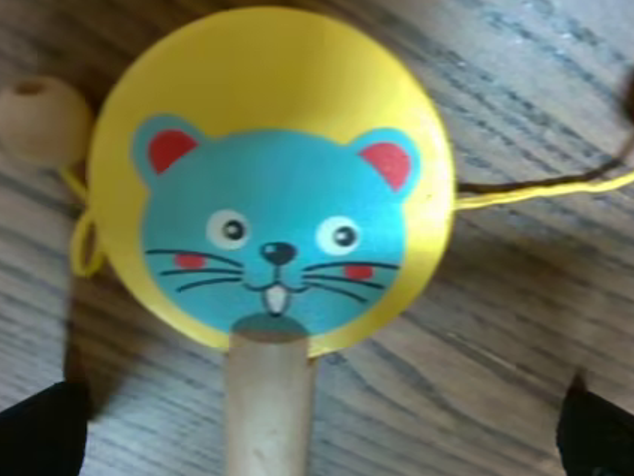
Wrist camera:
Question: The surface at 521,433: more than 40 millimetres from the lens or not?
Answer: Yes.

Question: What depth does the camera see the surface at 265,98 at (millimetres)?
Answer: 61 millimetres.

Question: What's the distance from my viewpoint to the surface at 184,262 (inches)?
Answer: 2.7 inches.

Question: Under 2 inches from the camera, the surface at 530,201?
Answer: No.

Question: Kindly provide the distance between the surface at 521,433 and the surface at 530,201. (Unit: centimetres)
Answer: 5.2 centimetres.

